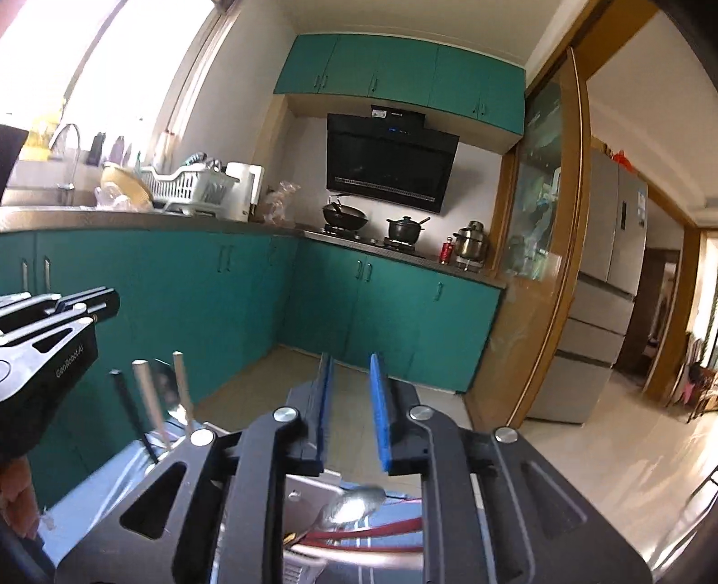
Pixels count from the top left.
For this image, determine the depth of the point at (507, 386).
1.16 m.
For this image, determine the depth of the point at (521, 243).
1.44 m.
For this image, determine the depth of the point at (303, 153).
2.09 m.
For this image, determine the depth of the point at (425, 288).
1.61 m.
